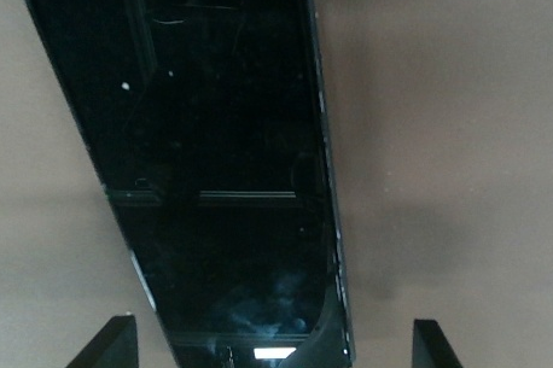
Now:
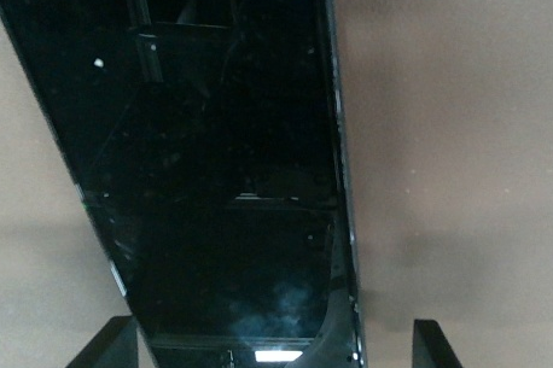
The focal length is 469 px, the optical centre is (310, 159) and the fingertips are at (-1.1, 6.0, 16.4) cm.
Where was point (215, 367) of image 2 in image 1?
[221, 341]
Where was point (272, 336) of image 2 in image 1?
[269, 316]
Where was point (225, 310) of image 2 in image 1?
[229, 293]
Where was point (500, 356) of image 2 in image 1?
[483, 323]
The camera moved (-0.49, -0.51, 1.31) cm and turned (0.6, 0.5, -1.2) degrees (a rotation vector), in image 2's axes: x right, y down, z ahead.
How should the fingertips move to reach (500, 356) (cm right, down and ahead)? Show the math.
Match in image 1: (483, 323)
Lens distortion: small
Corrected for the turn = (483, 323) rotated by (-0.6, -0.5, 1.2) degrees = (475, 332)
Shift in x = 475 - 500 = -25 px
Pixels from centre = 475 - 310 = 165 px
Depth = (focal length * move right - pixels from centre * move ahead) / shift = (469 * (-0.49) - 165 * 1.31) / (-25) = (-229.81 - 216.15) / (-25) = -445.96 / (-25) = 17.8 cm
Right of the camera ≈ 7.3 cm
Down from the camera ≈ 7.6 cm
Offset = (right, down, depth) - fingertips = (7.3, 7.6, 17.8) - (-1.1, 6.0, 16.4) = (8.4, 1.6, 1.4) cm
Between the fingers? no
